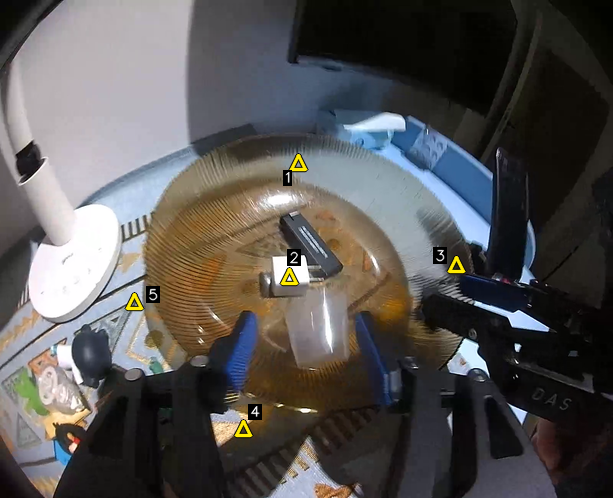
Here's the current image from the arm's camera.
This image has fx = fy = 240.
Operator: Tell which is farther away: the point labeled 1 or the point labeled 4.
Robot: The point labeled 1 is farther.
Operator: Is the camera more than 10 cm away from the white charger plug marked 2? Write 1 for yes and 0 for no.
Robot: 1
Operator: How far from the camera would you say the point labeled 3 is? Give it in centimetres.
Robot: I'd say 18.4 cm.
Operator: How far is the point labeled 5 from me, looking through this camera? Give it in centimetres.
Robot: I'd say 17.4 cm.
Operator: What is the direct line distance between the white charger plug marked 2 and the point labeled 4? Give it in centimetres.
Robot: About 12.7 cm, straight-line.
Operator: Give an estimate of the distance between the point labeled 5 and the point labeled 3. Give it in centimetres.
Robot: I'd say 29.9 cm.
